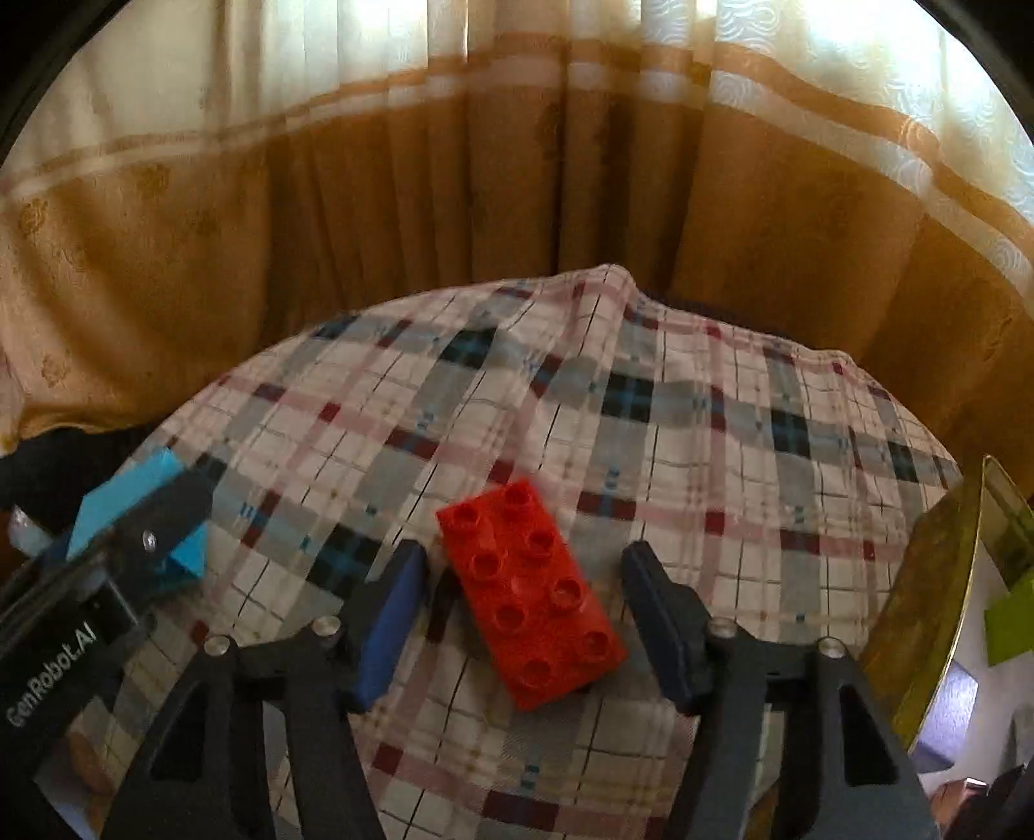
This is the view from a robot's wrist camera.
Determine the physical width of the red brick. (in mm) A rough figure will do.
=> 31 millimeters.
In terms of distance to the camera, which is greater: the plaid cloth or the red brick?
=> The plaid cloth.
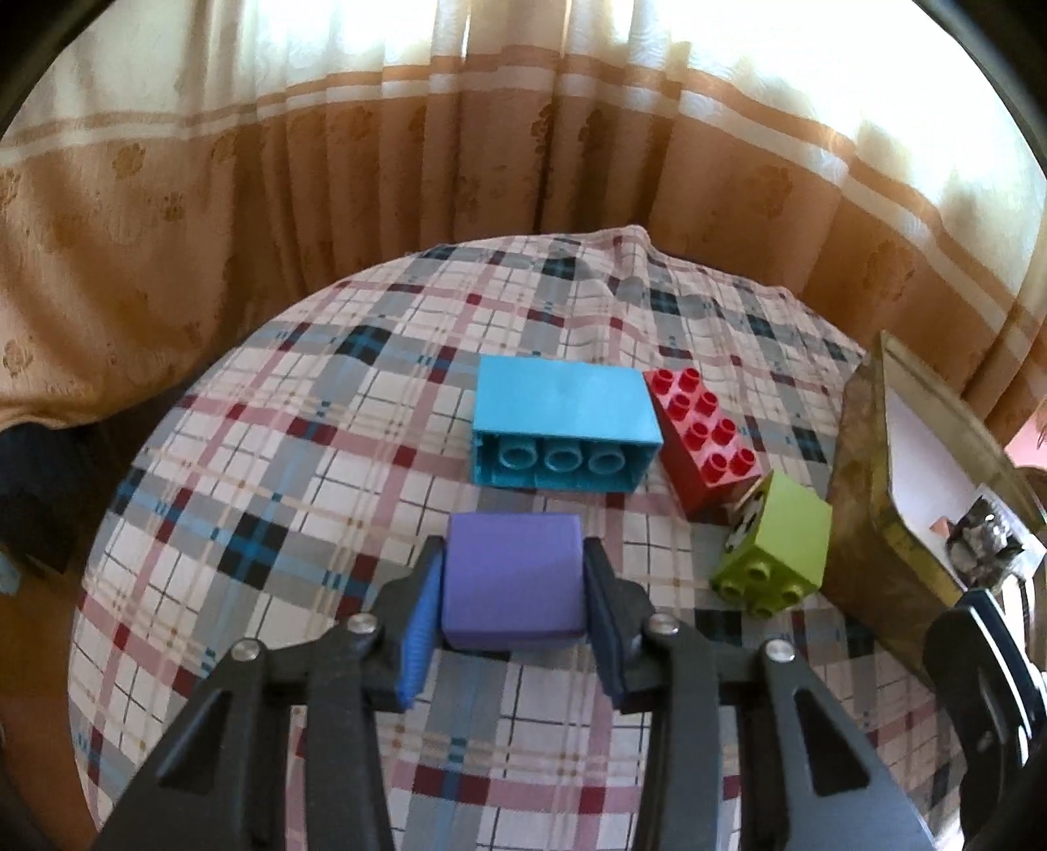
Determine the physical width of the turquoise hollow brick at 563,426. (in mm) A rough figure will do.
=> 63 millimeters.
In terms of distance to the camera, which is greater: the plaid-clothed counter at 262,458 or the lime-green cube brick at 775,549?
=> The plaid-clothed counter.
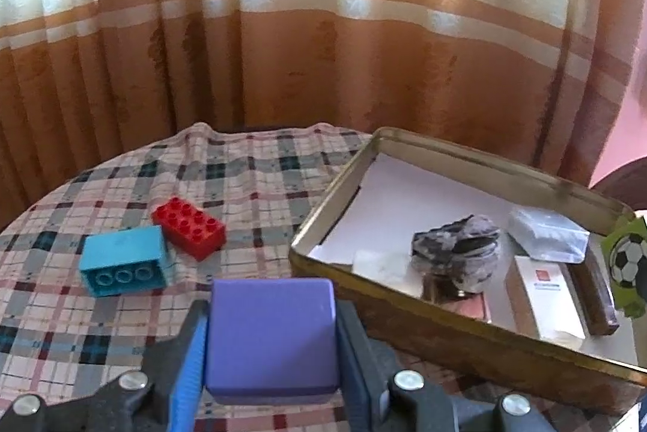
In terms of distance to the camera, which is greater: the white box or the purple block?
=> The white box.
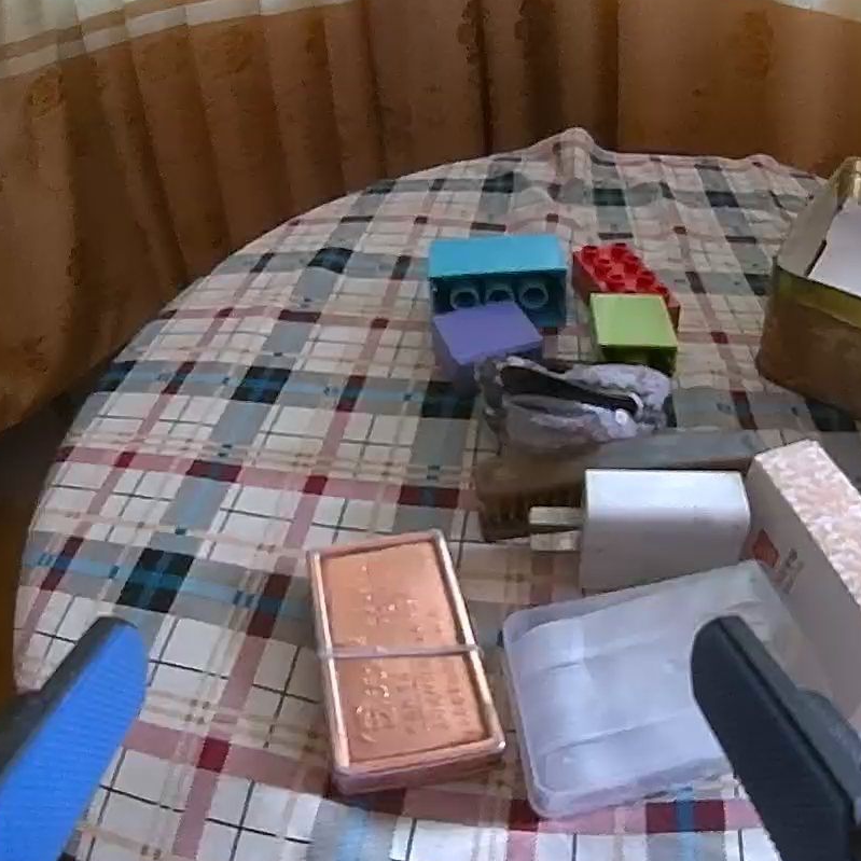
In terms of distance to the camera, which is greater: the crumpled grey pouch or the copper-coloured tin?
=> The crumpled grey pouch.
